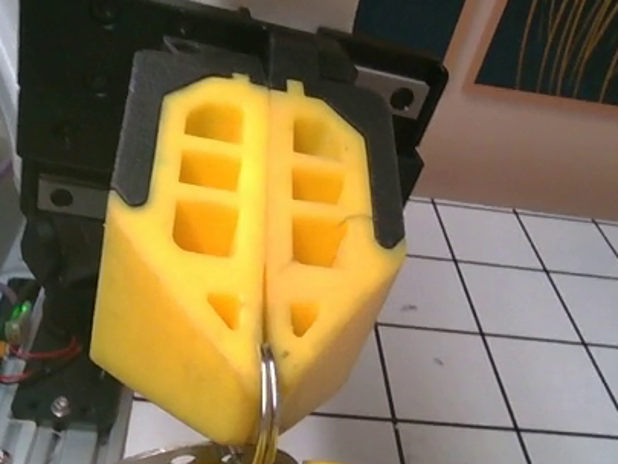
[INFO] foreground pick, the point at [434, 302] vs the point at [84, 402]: point at [84, 402]
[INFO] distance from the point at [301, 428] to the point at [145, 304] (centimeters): 37.2
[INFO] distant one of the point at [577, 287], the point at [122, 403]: point at [577, 287]
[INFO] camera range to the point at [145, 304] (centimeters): 8.9
